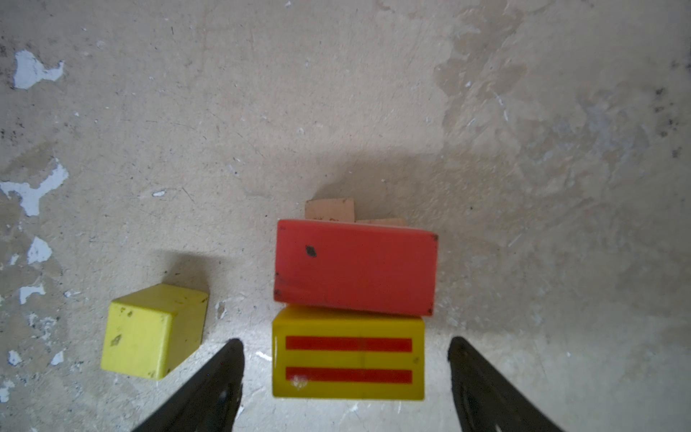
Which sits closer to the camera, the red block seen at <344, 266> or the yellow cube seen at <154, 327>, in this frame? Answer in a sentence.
The nearer one is the red block.
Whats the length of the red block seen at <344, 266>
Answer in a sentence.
It's 5.9 cm long.
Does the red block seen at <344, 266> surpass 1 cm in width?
yes
